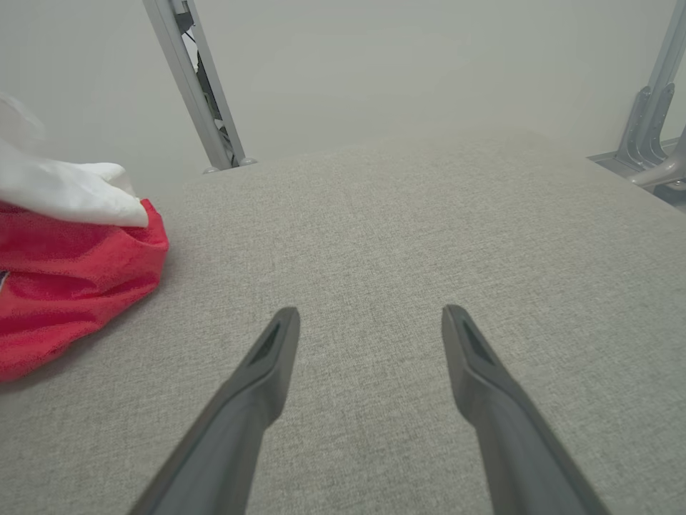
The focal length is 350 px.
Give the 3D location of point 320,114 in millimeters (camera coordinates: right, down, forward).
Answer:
(-43, -278, 717)

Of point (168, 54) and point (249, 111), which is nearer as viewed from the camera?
point (168, 54)

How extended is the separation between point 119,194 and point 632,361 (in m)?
0.288

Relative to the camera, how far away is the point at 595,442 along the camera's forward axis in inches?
5.06

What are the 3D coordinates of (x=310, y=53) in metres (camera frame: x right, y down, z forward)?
(-0.056, -0.360, 0.653)

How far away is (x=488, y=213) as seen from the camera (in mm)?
254

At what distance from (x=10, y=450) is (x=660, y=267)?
1.163ft

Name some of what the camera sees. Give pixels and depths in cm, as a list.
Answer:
- garment (16, 307): 17.2 cm

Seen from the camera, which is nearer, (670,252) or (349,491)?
(349,491)

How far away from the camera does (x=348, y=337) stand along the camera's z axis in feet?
0.588

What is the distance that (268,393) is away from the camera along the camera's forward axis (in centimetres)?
8.1

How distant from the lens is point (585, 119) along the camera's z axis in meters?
0.820

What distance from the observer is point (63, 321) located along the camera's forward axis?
0.600ft

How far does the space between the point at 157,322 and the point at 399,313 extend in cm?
13.6

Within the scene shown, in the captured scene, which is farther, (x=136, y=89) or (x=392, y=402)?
(x=136, y=89)

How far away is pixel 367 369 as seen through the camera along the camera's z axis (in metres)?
0.164

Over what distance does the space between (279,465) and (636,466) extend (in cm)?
14.0

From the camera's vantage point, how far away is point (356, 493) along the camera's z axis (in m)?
0.125
